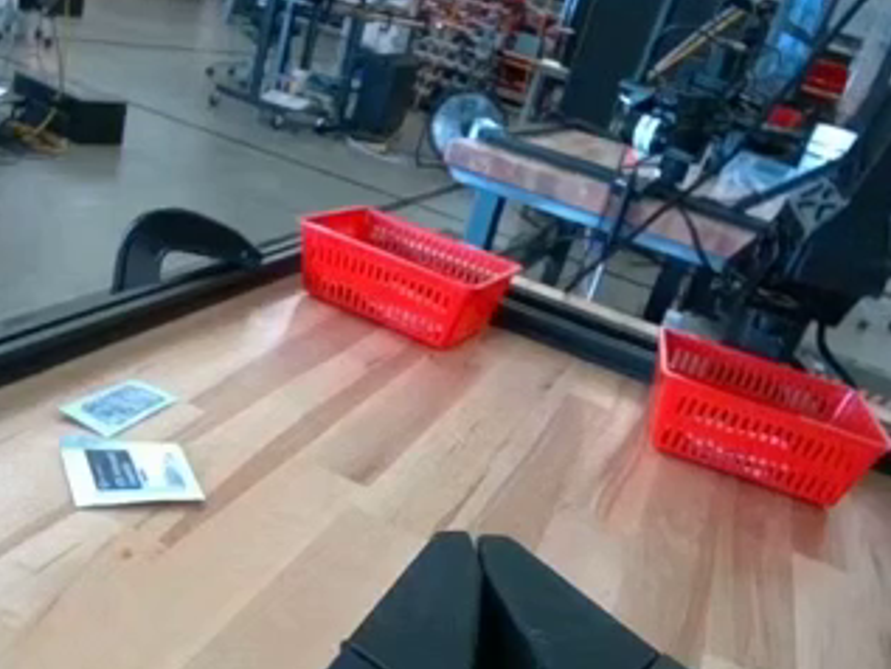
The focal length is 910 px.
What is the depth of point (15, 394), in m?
0.46
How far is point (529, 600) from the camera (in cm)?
8.6
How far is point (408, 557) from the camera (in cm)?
42.5
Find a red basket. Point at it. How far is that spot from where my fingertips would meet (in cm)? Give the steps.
Where the fingertips would meet: pixel (487, 586), depth ≈ 11.0 cm
Red basket: pixel (779, 428), depth ≈ 58.2 cm
Forward = object depth − fingertip depth = 58.2 − 11.0 = 47.2 cm
Right of the fingertips ≈ 23.2 cm
Down from the fingertips ≈ -1.8 cm
Total distance = √(forward² + right² + down²) = √(47.2² + 23.2² + (-1.8)²) = 52.6 cm
